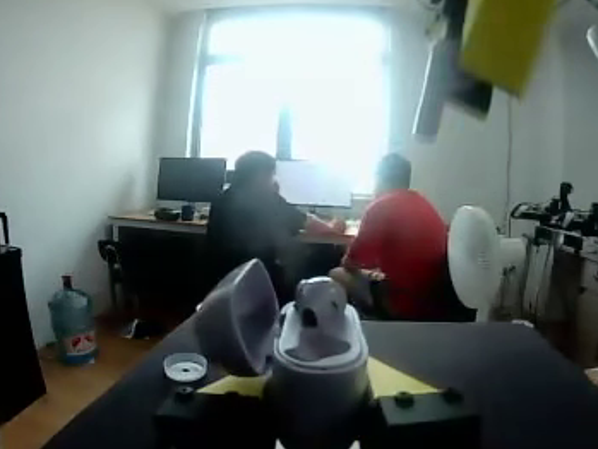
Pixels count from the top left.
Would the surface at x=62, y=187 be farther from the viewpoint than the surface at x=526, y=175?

No

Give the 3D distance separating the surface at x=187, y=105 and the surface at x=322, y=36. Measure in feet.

4.1

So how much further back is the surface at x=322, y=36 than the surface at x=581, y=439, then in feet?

7.9

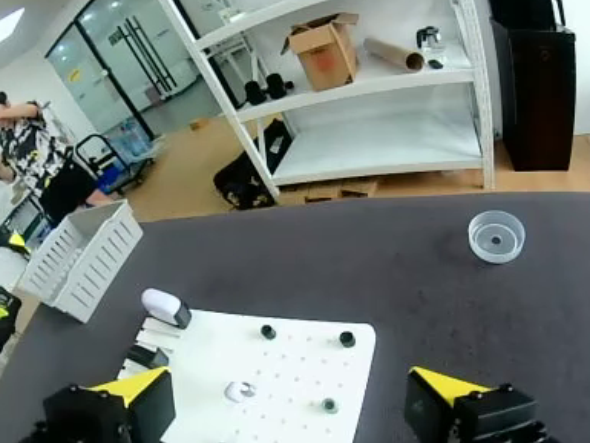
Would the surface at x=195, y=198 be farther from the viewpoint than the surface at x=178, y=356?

Yes

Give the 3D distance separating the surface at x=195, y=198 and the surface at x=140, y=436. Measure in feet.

7.8

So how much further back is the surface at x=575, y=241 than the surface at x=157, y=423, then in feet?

0.5

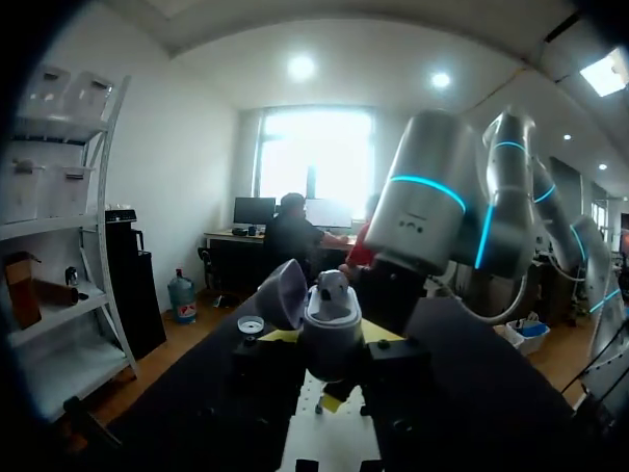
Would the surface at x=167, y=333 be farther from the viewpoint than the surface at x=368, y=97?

No

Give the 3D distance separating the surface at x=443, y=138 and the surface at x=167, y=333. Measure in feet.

6.8

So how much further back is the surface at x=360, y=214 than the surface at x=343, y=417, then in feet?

8.3

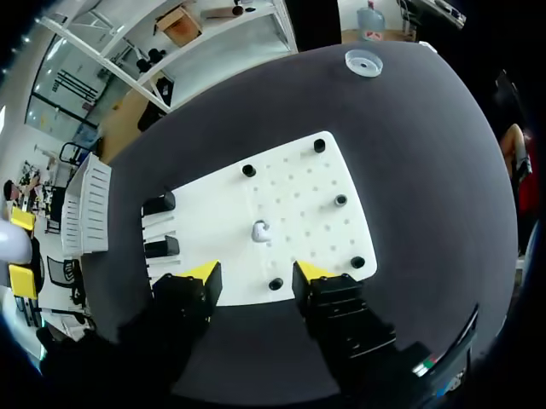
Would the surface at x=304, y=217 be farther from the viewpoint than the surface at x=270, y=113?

No

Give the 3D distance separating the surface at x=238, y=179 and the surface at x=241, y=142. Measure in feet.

0.2

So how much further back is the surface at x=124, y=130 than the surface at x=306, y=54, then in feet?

5.3

